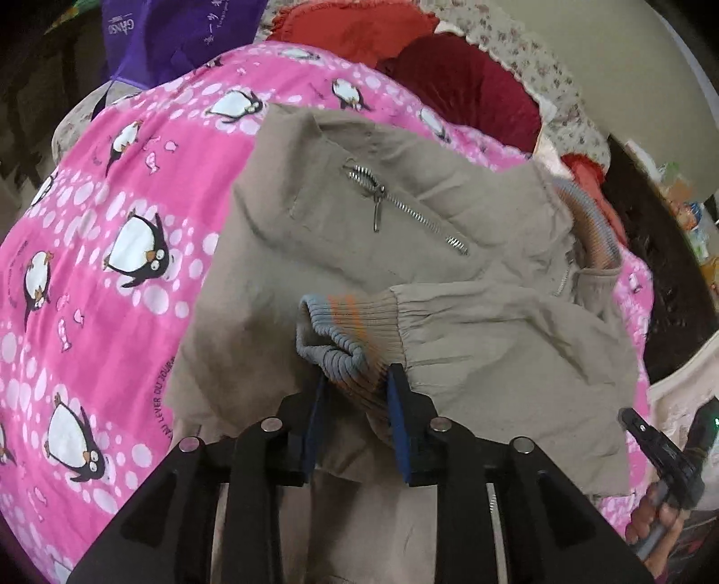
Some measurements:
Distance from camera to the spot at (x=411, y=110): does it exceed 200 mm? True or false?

true

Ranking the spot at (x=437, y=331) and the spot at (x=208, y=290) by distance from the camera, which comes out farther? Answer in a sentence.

Of the spot at (x=437, y=331) and the spot at (x=208, y=290), the one farther from the camera is the spot at (x=437, y=331).

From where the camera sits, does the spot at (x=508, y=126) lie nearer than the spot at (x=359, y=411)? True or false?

false

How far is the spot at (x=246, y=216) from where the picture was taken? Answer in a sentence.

By my estimate, the spot at (x=246, y=216) is 132 mm from the camera.

